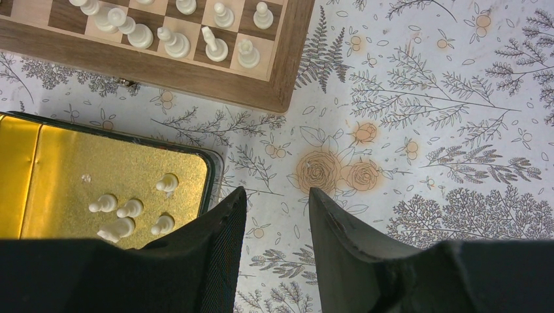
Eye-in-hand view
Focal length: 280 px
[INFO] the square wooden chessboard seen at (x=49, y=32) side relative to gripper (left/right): left
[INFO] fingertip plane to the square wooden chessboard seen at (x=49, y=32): 146 millimetres
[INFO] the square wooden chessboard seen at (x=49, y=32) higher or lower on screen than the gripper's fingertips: higher
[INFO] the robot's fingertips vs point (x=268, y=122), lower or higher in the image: lower
